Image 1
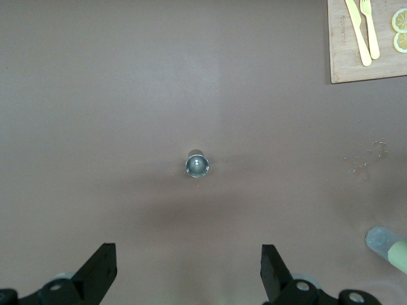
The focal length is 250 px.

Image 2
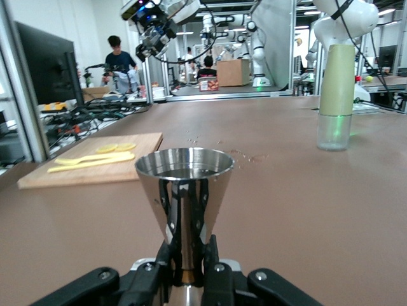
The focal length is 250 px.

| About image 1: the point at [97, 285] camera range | 13.0cm. |
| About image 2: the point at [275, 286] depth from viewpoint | 10.2cm. |
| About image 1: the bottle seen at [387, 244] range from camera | 63.3cm. |
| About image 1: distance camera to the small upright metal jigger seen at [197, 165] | 51.5cm. |
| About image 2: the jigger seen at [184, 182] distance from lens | 9.8cm. |
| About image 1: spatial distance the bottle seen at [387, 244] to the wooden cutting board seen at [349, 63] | 47.4cm. |
